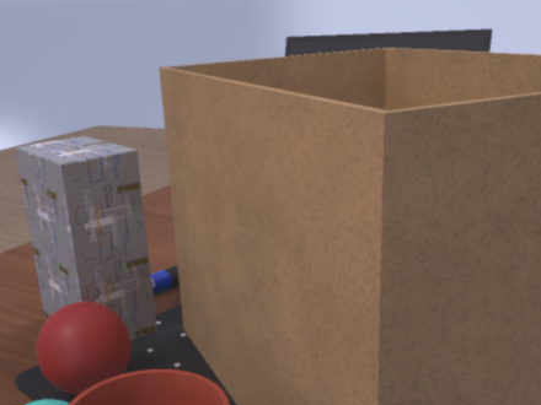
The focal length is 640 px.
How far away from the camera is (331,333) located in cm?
28.4

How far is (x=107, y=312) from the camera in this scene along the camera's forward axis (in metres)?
0.448

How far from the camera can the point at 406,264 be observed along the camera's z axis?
24.3cm

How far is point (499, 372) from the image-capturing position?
0.915ft

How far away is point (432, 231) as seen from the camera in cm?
24.4

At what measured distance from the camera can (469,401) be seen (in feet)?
0.905

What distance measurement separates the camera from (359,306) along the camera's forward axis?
0.257 metres

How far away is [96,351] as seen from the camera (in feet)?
1.393

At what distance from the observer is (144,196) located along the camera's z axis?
984mm

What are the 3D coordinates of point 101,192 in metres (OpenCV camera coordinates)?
(-0.129, -0.008, 0.488)
